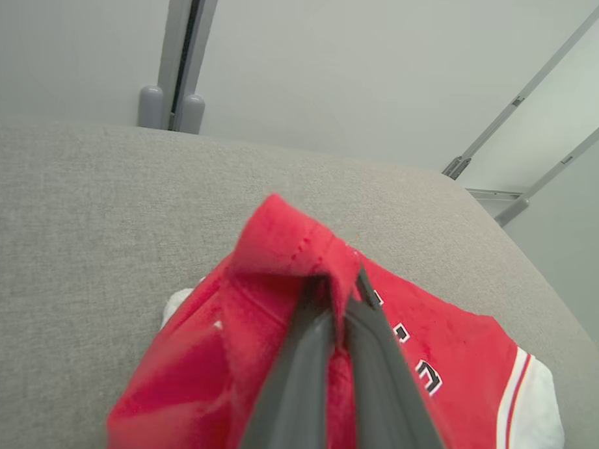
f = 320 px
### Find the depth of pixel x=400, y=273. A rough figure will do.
around 32 cm

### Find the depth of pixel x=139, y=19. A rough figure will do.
around 53 cm

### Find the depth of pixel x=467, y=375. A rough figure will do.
around 23 cm

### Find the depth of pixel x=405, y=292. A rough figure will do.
around 28 cm

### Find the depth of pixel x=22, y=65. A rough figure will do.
around 53 cm

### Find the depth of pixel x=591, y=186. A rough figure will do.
around 92 cm

